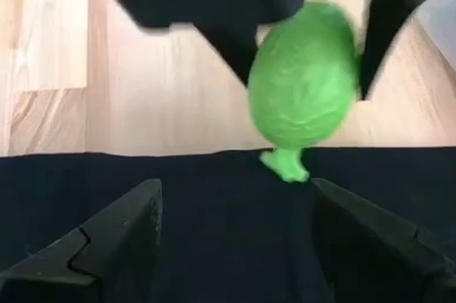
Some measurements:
Query: How far are the tips of the gripper jaws from the held fruit at column 304, row 81 (centimeters)?
Result: 6.9 cm.
